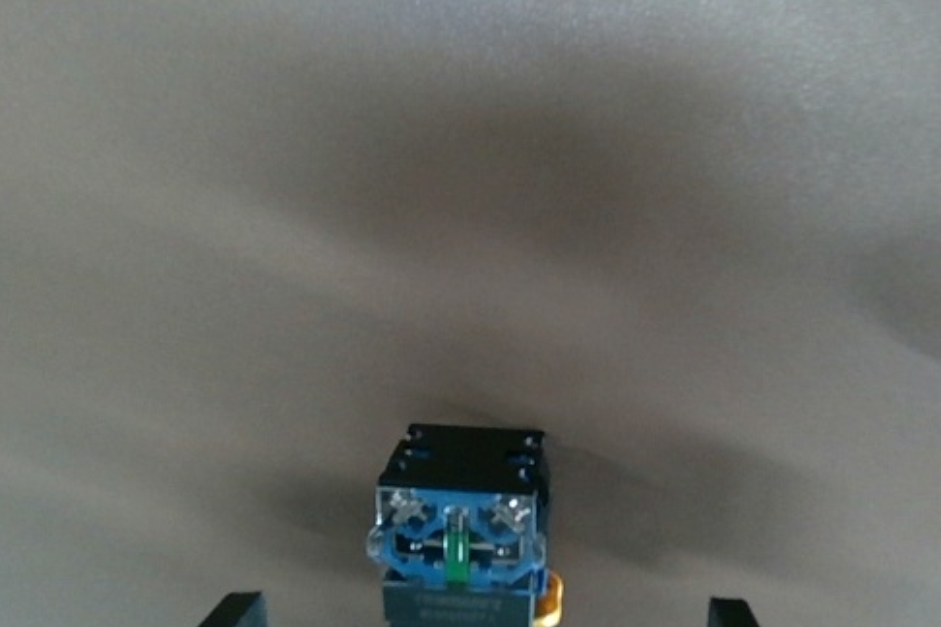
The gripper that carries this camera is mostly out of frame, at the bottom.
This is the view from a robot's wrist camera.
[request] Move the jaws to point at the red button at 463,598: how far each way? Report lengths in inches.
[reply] left by 0.2, then up by 0.3
